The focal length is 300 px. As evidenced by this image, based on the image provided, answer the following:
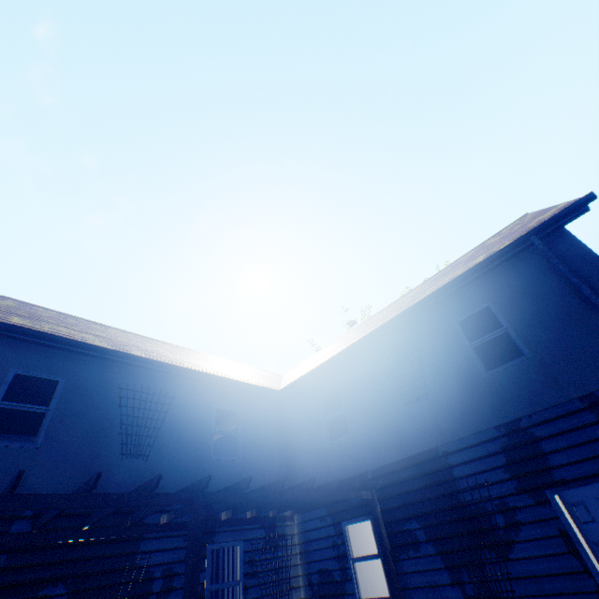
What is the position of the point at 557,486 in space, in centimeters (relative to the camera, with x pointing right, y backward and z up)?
(462, -537, -335)

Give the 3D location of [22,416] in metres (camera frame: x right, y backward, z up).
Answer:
(-9.00, -9.75, -3.82)

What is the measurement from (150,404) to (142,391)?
1.37 feet

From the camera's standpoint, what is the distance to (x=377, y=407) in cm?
853

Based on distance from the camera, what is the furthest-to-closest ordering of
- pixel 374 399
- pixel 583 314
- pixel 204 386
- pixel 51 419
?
pixel 204 386 > pixel 374 399 > pixel 51 419 > pixel 583 314

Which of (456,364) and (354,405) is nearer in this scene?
(456,364)

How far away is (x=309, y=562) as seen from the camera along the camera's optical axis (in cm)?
832

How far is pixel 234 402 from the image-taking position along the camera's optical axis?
10148mm

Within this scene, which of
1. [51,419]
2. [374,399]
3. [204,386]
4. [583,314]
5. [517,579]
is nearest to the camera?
[517,579]

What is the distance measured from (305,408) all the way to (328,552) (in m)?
3.92

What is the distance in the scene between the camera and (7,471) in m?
5.75

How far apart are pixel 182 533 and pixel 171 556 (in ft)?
1.45

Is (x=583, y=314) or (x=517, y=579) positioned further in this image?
(x=583, y=314)

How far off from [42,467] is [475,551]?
8817 mm

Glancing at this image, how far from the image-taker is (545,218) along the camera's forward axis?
729cm

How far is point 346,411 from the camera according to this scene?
30.3 ft

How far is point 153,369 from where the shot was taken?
8781 mm

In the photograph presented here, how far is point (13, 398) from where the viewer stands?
882 centimetres

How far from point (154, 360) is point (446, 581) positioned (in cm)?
850

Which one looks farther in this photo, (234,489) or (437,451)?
(437,451)

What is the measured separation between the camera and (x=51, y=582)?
535 centimetres

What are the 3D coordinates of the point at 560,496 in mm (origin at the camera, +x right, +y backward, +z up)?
(4607, -5293, -3482)

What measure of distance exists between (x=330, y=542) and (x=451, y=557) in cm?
327
